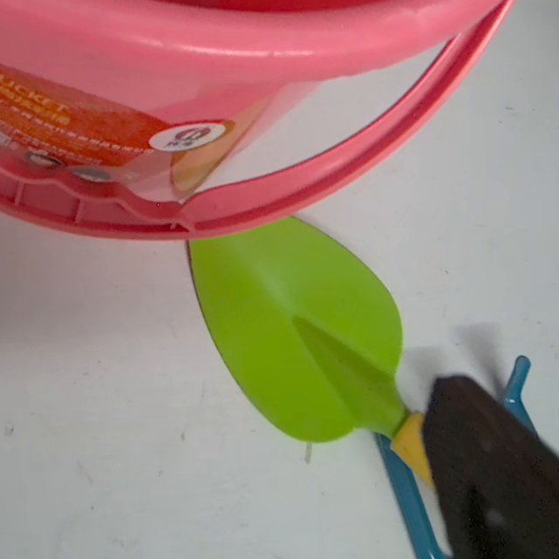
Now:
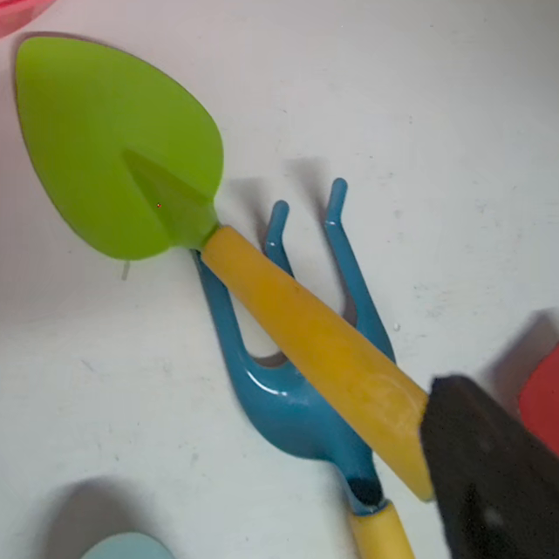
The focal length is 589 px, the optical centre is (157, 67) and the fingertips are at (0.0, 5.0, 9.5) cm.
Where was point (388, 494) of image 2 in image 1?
out of view
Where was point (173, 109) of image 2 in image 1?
[343, 276]
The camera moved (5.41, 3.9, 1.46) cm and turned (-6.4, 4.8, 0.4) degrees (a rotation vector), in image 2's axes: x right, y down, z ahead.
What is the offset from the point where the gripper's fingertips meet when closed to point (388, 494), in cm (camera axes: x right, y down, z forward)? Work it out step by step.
In image 1: out of view, so can't triangulate
Estimated depth ~ 23.4 cm
Right of the camera ~ 9.2 cm
Down from the camera ~ 16.0 cm
Offset = (right, down, depth) - fingertips = (9.2, 16.0, 23.4) - (0.0, 5.0, 9.5) = (9.2, 11.0, 13.9) cm
Between the fingers? no
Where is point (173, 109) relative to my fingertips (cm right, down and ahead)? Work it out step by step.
In image 1: (343, 276)
Lens distortion: small
With the camera's turn undone = (343, 276) rotated by (6.4, -4.8, -0.4) degrees = (286, 200)
Disparity in x = 286 - 173 = 113 px
Pixels from centre = 286 - 157 = 129 px
Depth = (focal length * move right - pixels from centre * move ahead) / disparity = (589 * 5.41 - 129 * 1.46) / 113 = (3186.49 - 188.34) / 113 = 2998.15 / 113 = 26.5 cm
Right of the camera = (x - centre x) * depth / focal length = (173 - 157) * 26.5 / 589 = 0.7 cm
Down from the camera = (y - centre y) * depth / focal length = (109 - 67) * 26.5 / 589 = 1.9 cm
Offset = (right, down, depth) - fingertips = (0.7, 1.9, 26.5) - (0.0, 5.0, 9.5) = (0.7, -3.1, 17.0) cm
Between the fingers? no
